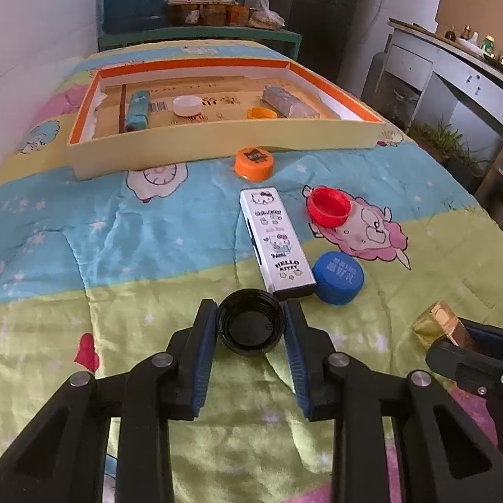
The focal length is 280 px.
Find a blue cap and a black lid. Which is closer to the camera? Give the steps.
Blue cap: pixel (338, 273), depth ≈ 14.2 cm
Black lid: pixel (250, 324), depth ≈ 12.1 cm
Depths: 12.1 < 14.2
Closer to the camera: black lid
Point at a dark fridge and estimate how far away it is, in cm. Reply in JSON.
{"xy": [311, 5], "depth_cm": 148.3}
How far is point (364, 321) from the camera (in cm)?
13.8
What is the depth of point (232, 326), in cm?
12.0
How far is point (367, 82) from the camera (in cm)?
160.8
